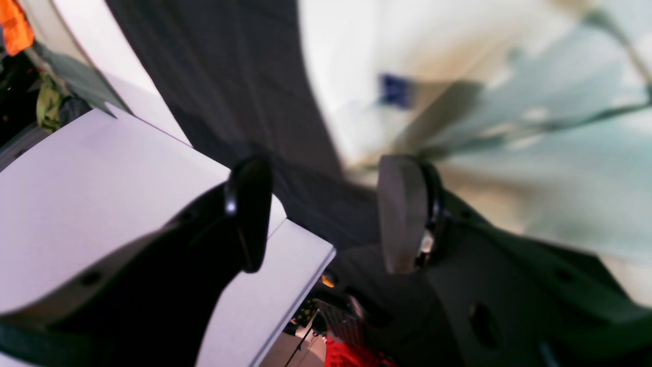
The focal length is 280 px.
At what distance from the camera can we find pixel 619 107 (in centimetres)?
9.8

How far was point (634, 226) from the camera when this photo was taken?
0.127 metres

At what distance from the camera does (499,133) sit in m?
0.135

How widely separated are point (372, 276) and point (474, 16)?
15.62 inches

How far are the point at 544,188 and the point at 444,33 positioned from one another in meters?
0.095

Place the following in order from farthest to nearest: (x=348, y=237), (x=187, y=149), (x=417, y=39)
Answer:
1. (x=187, y=149)
2. (x=348, y=237)
3. (x=417, y=39)

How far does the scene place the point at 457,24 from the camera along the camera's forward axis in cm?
11.1

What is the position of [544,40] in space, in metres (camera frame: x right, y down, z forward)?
(0.076, -0.052, 0.097)

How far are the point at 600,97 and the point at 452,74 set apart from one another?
0.054m

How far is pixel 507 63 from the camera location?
0.110 m

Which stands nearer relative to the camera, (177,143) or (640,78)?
(640,78)

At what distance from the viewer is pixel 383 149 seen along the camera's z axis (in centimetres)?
20.1

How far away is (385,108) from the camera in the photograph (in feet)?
0.556

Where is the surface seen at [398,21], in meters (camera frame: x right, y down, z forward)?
(0.030, -0.075, 0.125)

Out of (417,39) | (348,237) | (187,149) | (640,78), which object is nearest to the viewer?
(640,78)

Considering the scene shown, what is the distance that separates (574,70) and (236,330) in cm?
41.1

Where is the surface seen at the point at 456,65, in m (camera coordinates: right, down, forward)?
(0.056, -0.054, 0.123)

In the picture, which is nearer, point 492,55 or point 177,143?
point 492,55

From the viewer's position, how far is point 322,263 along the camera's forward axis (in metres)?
0.415

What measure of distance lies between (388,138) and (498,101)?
0.244ft

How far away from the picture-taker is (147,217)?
46.1 centimetres

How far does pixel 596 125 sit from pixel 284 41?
168mm

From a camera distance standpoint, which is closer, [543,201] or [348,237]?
[543,201]
